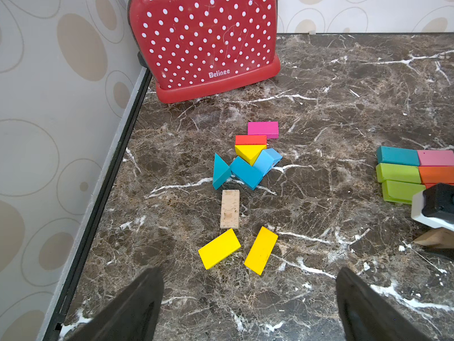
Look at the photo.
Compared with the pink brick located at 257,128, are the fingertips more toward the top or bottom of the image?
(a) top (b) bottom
b
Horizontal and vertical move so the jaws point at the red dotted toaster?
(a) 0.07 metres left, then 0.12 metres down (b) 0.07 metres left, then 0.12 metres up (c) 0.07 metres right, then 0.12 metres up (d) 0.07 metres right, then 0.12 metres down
b
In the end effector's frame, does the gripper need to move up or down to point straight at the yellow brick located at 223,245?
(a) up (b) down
b
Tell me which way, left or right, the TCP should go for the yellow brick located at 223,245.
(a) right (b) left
b
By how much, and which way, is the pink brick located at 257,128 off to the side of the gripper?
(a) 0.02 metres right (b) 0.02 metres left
a
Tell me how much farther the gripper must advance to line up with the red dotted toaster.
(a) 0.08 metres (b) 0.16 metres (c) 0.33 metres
c
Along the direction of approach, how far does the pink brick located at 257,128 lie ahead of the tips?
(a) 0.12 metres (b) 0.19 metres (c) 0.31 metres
c
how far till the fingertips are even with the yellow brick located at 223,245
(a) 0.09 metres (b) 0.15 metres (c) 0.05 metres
b
